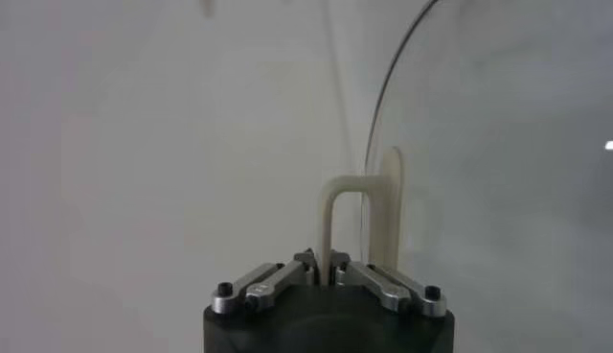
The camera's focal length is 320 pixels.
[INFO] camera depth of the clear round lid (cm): 22
